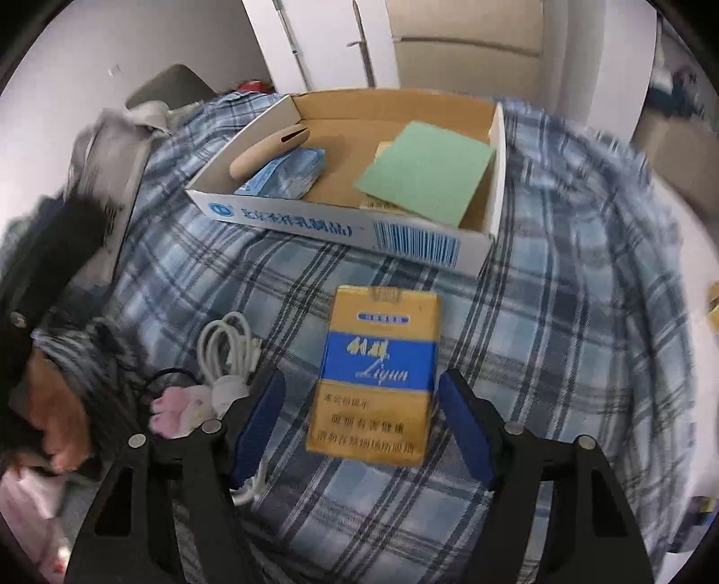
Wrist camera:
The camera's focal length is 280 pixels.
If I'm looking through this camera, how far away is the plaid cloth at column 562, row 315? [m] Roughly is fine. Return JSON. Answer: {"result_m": 0.13}
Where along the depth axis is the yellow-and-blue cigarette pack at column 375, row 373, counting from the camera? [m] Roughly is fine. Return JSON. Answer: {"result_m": 0.12}
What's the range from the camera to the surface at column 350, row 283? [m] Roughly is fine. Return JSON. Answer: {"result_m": 0.17}
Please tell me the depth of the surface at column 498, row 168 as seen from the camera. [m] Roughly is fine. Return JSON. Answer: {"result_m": 0.15}
